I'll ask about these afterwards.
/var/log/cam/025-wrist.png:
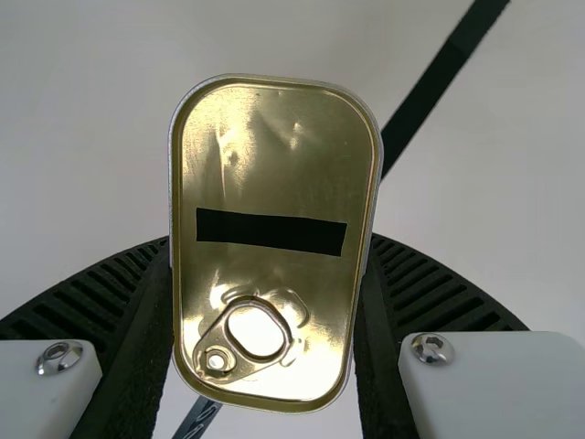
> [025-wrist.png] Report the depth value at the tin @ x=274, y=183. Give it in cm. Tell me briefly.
The range from the camera to the tin @ x=274, y=183 is 9.4cm.
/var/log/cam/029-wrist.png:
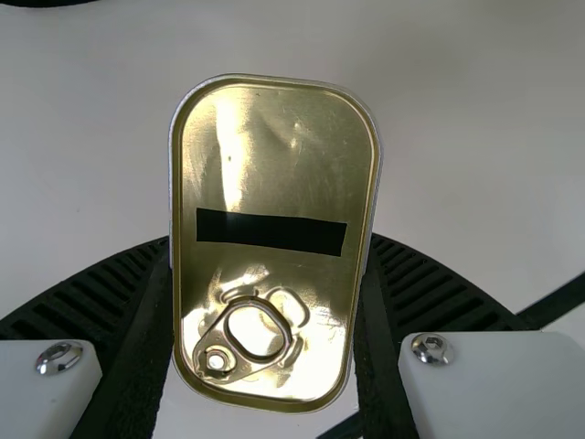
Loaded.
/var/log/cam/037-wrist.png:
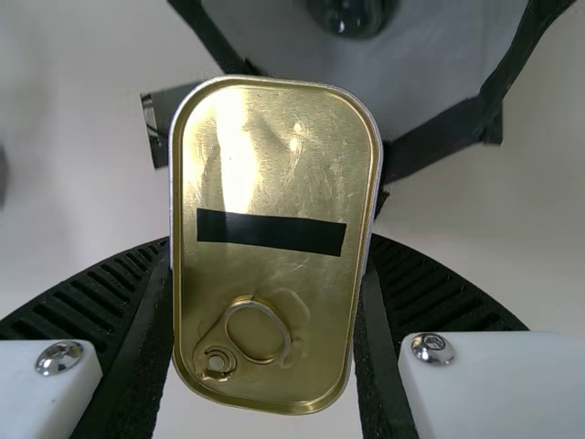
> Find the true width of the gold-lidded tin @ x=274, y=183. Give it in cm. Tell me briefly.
The estimated width of the gold-lidded tin @ x=274, y=183 is 5.3cm.
